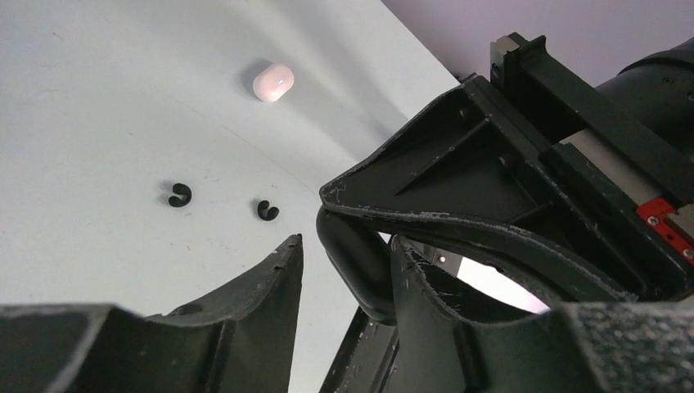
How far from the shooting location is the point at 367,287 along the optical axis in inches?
5.92

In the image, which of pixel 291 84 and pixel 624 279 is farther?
pixel 291 84

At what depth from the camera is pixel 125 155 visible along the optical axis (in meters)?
0.377

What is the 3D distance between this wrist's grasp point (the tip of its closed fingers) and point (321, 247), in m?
0.325

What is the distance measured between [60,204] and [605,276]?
42.5cm

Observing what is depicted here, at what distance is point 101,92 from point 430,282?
43.4 centimetres

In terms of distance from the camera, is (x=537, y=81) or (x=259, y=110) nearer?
(x=537, y=81)

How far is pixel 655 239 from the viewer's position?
8.9 cm

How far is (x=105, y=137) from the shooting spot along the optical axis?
37.2cm

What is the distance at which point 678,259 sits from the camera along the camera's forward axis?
0.279 ft

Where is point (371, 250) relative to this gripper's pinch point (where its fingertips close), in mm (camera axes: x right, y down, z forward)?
(11, 5, 6)

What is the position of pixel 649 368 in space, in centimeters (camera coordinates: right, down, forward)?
(2.7, 1.5, 3.1)

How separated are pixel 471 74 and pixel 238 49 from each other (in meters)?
0.514

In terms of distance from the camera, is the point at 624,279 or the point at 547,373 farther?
the point at 624,279

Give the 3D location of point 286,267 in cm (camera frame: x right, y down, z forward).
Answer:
(-2.1, 2.3, 11.6)

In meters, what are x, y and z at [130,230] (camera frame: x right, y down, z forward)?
(-0.226, 0.035, 0.361)

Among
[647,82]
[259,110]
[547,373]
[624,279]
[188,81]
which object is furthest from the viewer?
[259,110]

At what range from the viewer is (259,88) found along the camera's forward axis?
1.538 feet

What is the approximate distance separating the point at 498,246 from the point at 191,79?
1.428 feet

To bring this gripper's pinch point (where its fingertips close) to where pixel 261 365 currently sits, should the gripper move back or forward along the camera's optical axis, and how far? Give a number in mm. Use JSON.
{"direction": "back", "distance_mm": 64}

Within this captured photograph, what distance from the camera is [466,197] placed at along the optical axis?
137 mm

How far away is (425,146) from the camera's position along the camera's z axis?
0.156 m

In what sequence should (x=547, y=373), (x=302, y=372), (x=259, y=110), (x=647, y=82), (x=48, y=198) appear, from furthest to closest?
(x=259, y=110) > (x=302, y=372) > (x=48, y=198) > (x=647, y=82) > (x=547, y=373)

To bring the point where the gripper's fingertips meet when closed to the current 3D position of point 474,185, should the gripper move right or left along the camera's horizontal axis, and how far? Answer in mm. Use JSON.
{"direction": "right", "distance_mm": 50}

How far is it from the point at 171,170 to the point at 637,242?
41.5 centimetres

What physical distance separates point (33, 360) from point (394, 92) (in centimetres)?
63.9

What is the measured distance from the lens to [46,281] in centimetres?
31.6
